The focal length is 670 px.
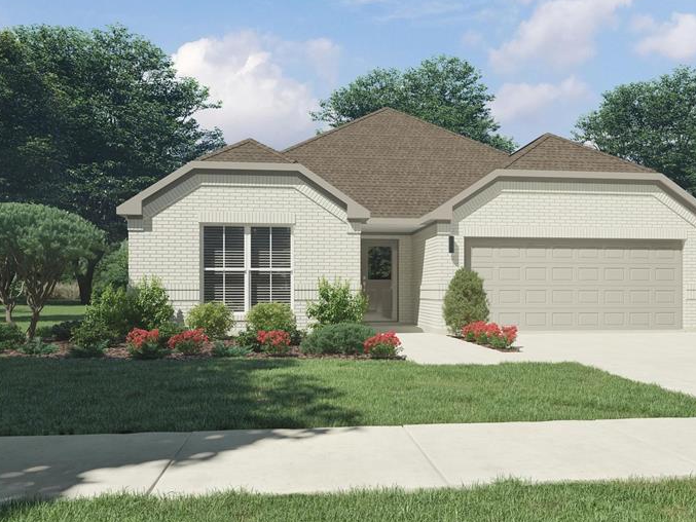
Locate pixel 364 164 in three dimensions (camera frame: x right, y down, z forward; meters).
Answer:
(0.64, -3.57, 24.94)

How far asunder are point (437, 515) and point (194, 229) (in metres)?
14.8

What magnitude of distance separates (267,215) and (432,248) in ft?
18.3

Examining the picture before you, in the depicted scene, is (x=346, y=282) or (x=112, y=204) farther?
(x=112, y=204)

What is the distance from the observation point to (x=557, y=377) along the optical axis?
10.3 metres

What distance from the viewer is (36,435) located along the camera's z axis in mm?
6925

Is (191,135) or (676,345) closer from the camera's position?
(676,345)

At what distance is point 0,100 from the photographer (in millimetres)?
33600

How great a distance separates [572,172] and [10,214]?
50.5 feet

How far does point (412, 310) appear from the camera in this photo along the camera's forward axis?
23.7 metres

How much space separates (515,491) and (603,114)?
56108 mm

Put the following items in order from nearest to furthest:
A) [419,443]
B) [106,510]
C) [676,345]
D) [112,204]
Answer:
[106,510] → [419,443] → [676,345] → [112,204]

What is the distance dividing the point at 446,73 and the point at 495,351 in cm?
3982

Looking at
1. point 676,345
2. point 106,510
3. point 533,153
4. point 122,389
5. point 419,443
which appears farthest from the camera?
point 533,153

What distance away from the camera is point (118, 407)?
8.18 metres

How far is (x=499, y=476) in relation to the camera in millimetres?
5242

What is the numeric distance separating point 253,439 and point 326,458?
1025mm

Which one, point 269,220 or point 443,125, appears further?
point 443,125

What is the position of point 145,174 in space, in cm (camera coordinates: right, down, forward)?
(-1357, -582, 4606)

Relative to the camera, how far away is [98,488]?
5.10m

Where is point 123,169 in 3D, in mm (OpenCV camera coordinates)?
(-14641, -6010, 45003)

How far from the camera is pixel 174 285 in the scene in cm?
1788

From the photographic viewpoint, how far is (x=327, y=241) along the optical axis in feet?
60.5
